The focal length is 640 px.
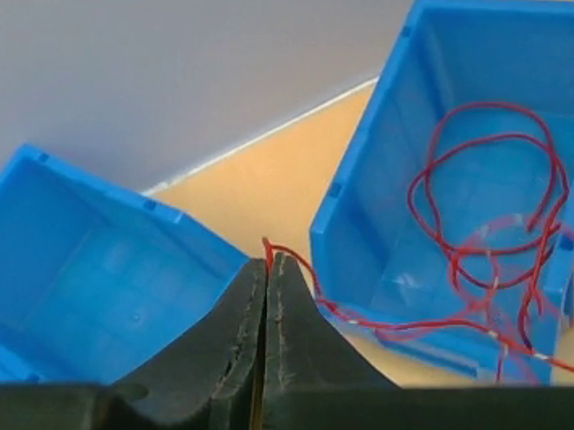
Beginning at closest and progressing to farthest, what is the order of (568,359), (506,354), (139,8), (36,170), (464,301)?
(506,354), (568,359), (464,301), (139,8), (36,170)

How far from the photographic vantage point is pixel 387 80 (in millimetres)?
432

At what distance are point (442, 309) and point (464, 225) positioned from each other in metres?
0.068

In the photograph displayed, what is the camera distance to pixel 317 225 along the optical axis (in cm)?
39.5

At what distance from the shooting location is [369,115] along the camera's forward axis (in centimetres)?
42.1

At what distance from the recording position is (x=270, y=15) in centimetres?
51.0

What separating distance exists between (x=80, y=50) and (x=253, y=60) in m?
0.141

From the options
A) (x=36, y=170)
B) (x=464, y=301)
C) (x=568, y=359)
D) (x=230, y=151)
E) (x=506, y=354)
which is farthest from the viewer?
(x=230, y=151)

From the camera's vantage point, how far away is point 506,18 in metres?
0.431

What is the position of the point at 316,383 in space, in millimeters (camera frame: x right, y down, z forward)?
(3, 20, 77)

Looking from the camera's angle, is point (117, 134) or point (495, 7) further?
point (117, 134)

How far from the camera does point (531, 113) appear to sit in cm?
49.8

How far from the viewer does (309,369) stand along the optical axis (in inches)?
3.28

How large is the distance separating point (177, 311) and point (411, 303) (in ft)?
0.641

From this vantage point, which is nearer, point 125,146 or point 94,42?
point 94,42

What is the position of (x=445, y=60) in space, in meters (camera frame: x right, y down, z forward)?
(0.123, -0.120, 0.489)

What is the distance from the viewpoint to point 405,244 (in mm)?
484

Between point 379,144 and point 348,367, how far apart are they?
35.9 centimetres

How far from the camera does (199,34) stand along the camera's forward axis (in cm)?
50.8

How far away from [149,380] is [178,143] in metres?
0.526

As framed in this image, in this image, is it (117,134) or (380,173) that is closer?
(380,173)

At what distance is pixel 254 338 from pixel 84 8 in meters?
0.429

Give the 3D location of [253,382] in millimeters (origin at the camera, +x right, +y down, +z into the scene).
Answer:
(-4, 22, 83)
